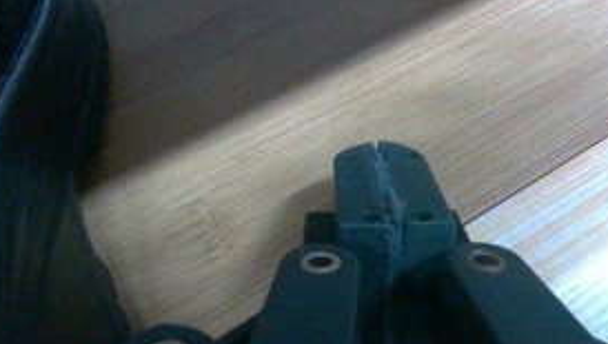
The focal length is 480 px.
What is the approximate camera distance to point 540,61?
5.08 inches

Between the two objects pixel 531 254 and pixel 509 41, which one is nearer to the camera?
pixel 531 254

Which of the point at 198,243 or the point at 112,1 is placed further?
the point at 112,1

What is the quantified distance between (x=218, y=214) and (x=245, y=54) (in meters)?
0.054

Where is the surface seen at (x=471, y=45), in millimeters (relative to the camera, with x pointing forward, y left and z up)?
(136, -48, 36)

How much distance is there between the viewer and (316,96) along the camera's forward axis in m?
0.137

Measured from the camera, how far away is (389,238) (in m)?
0.075

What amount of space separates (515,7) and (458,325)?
11.0 cm

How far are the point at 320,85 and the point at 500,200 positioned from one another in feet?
0.193

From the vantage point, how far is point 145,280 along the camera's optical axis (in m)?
0.119

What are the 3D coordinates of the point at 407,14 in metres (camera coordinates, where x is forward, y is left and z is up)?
(0.146, -0.032, 0.048)

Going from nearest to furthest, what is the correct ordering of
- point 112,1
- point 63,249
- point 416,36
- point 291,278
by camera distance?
point 291,278
point 63,249
point 416,36
point 112,1

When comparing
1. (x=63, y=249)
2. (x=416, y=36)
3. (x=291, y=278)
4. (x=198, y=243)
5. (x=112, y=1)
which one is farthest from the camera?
(x=112, y=1)

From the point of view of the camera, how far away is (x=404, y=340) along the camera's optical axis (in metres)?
0.079

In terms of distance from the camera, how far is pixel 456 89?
0.129 meters

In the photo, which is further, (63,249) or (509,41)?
(509,41)

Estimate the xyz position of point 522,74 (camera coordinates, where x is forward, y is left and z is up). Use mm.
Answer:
(128, -60, 27)

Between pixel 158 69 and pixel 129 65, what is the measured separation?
0.011 metres

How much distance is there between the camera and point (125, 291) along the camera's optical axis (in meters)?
0.112

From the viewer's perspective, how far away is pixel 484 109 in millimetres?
125

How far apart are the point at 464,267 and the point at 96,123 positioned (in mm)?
115

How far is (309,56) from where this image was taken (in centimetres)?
14.5
